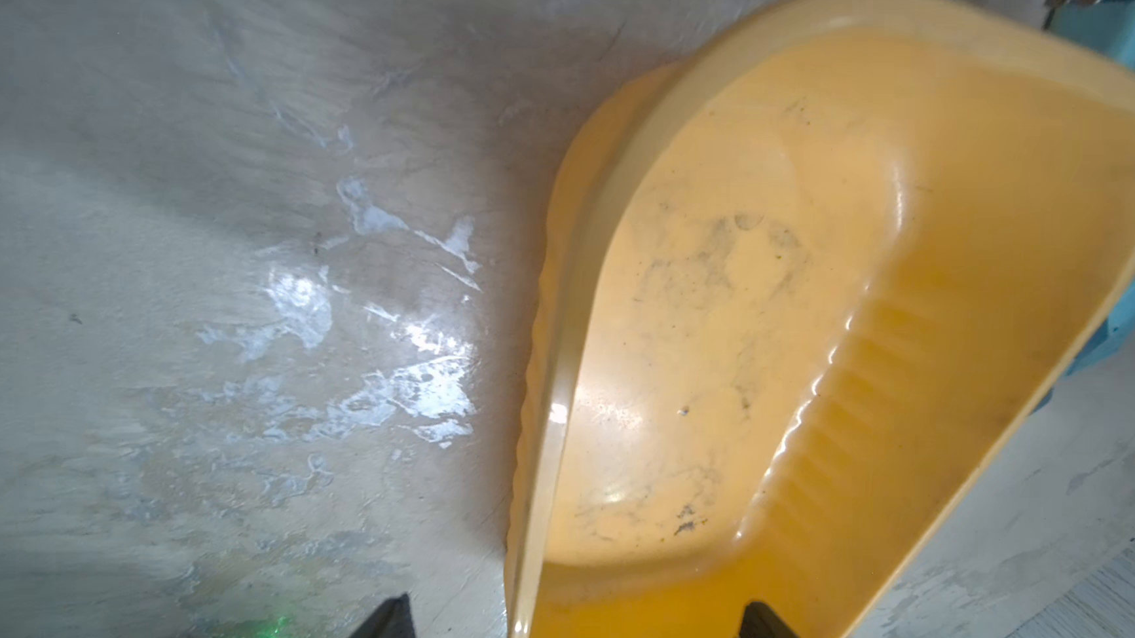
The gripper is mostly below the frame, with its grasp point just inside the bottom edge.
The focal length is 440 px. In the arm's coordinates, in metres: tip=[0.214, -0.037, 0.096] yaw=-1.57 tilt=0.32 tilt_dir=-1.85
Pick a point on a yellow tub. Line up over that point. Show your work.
Yellow tub: at (788, 335)
Where the gripper would land: (517, 399)
Offset right in the image ≈ 0.111 m
Offset up in the image ≈ 0.012 m
Image right, in the arm's axes = (cos(yaw), sin(yaw)) = (cos(-1.57), sin(-1.57)) = (0.001, -1.000)
Image up, in the arm's axes = (-sin(yaw), cos(yaw)) = (1.000, 0.001)
Move = offset right · image right + offset up · image up = 0.111 · (0.001, -1.000) + 0.012 · (1.000, 0.001) = (0.012, -0.111) m
New position = tip + move = (0.214, -0.037) + (0.012, -0.111) = (0.226, -0.148) m
Length of the move = √(0.012² + (-0.111)²) = 0.112 m
Lined up before the move (within 0.02 m)? 0.112 ≥ 0.02, so no
